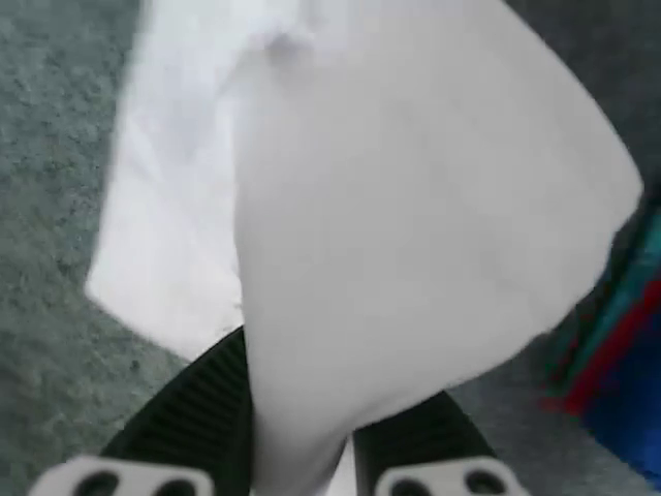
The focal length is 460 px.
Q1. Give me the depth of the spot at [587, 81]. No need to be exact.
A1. around 16 centimetres

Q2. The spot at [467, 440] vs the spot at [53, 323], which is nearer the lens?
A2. the spot at [467, 440]

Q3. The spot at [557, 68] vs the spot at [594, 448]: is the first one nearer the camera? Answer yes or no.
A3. yes

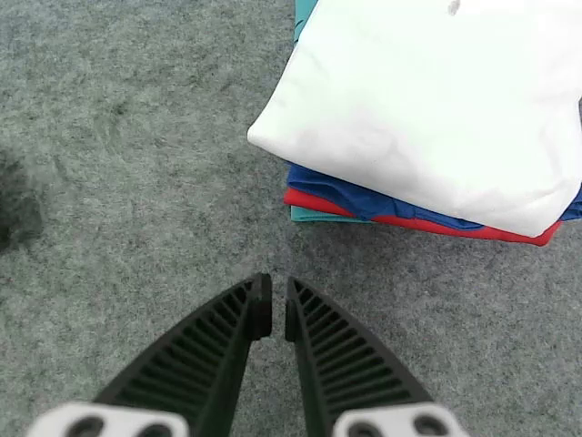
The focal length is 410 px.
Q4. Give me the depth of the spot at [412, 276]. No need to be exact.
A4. around 23 centimetres

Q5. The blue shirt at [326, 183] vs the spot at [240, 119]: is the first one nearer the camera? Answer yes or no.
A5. yes

